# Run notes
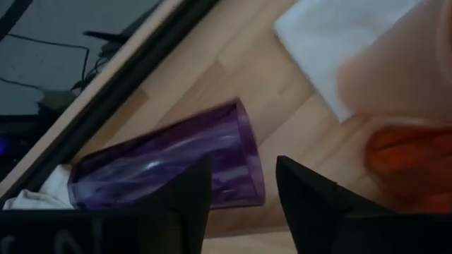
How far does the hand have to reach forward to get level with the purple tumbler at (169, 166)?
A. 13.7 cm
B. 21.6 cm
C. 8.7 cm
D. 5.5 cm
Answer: D. 5.5 cm
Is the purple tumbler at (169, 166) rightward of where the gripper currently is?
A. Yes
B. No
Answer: B. No
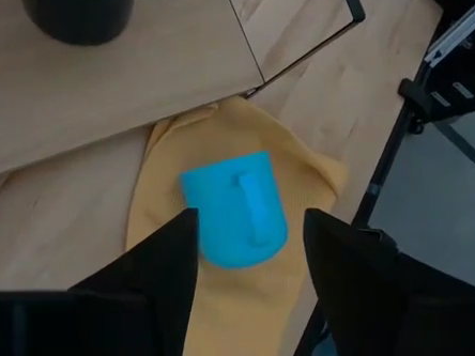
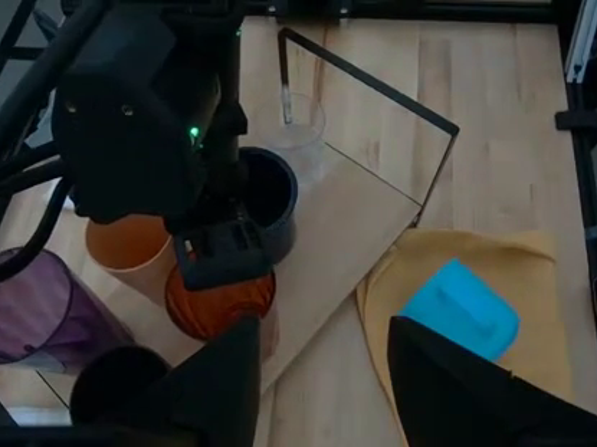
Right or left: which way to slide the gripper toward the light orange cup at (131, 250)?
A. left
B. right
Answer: A. left
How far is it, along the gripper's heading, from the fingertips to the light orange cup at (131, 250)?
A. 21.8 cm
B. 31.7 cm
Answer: B. 31.7 cm
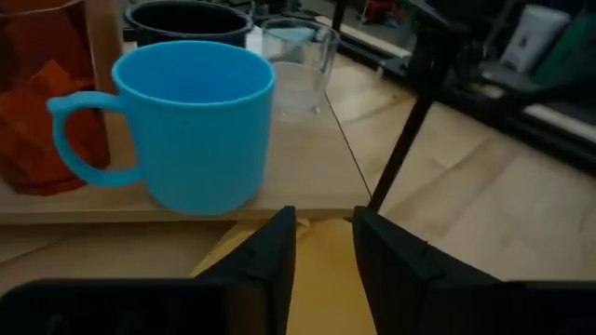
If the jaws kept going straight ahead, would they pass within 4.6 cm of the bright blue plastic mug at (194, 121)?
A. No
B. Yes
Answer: A. No
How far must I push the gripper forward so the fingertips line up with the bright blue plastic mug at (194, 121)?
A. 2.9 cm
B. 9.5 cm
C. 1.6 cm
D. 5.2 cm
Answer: D. 5.2 cm
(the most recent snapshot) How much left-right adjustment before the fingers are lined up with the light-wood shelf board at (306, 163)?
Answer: Left: 0.5 cm
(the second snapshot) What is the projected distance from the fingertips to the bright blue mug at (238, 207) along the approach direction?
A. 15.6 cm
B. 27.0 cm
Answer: A. 15.6 cm
